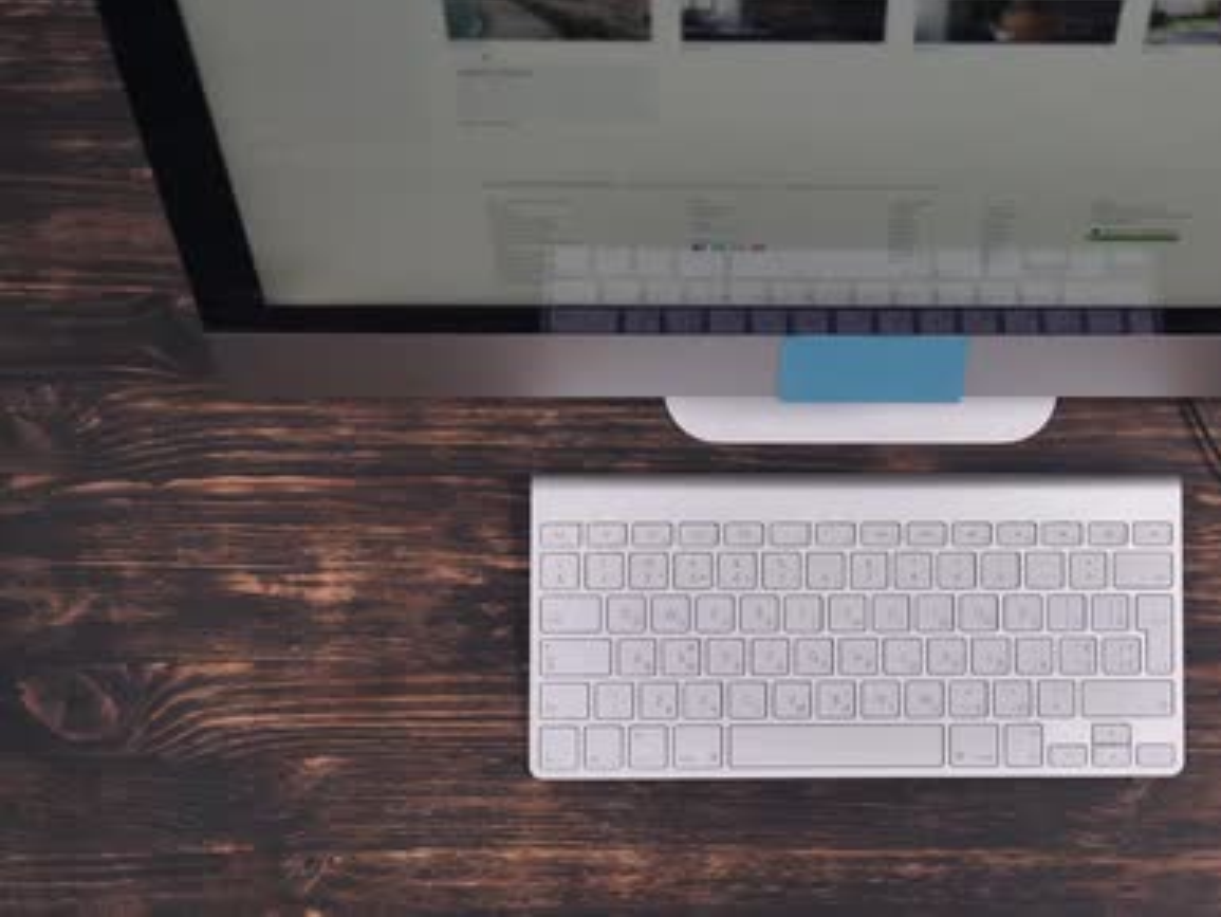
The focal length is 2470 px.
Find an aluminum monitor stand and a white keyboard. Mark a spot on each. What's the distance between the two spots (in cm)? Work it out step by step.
Aluminum monitor stand: at (861, 420), depth ≈ 108.3 cm
White keyboard: at (854, 629), depth ≈ 106.6 cm
Gap in the image plane ≈ 9.0 cm
Depth gap = 108.3 - 106.6 = 1.7 cm
Straight-line distance = √(gap in the image plane² + depth gap²) = √(9.0² + 1.7²) = 9.2 cm
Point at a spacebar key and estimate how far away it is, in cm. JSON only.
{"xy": [835, 747], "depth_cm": 105.9}
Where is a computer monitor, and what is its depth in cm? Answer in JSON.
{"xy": [883, 131], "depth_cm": 90.2}
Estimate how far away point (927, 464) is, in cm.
109.2
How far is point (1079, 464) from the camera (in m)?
1.095
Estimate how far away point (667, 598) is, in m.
1.062
